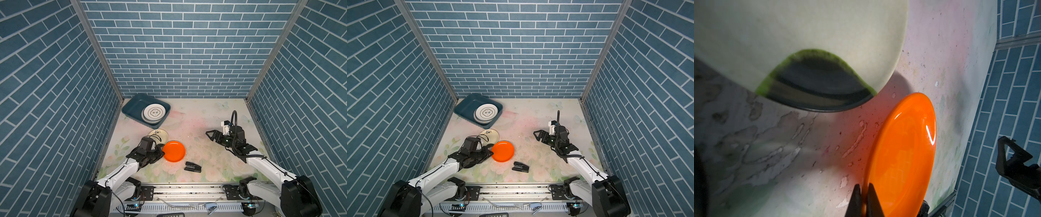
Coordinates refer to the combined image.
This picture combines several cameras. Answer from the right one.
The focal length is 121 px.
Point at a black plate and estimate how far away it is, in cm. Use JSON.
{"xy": [816, 88], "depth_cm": 8.0}
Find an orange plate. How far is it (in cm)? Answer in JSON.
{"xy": [900, 159], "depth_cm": 14.2}
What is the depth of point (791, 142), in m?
0.09
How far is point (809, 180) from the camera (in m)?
0.10
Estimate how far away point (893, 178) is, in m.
0.14
